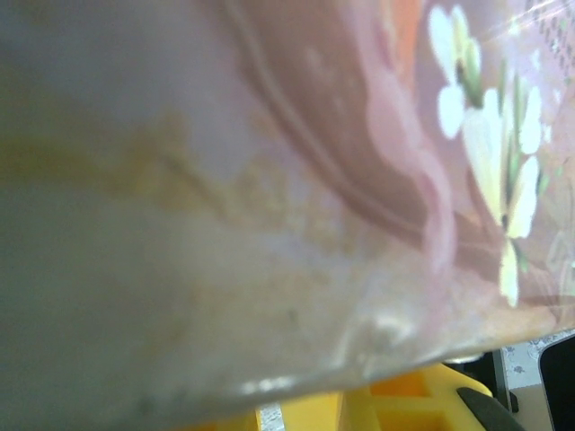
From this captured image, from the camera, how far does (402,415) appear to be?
0.181 feet

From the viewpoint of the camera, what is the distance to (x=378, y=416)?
2.20 inches
